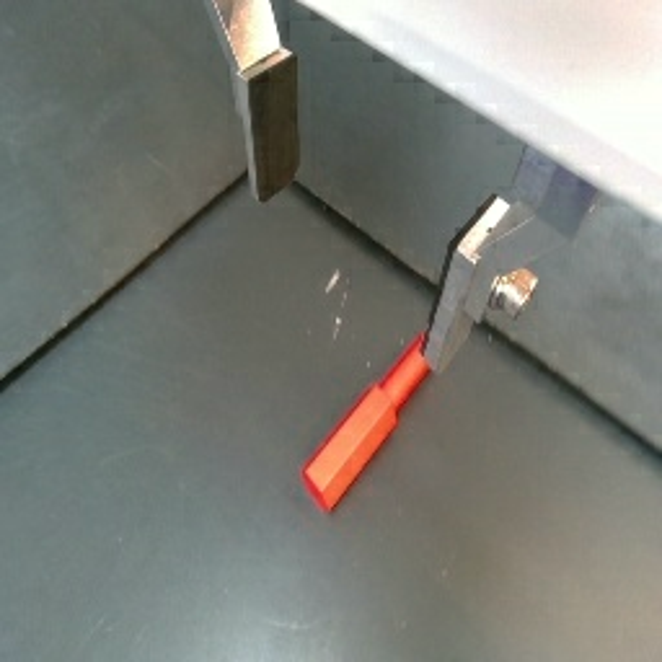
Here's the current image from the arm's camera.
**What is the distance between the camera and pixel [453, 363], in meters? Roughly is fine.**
0.26 meters

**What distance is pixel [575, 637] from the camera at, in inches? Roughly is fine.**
7 inches

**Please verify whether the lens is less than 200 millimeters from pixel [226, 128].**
no

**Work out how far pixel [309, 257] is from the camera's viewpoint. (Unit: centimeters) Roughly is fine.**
31 centimeters

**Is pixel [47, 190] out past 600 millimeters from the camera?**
no

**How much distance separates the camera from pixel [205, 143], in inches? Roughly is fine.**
13 inches

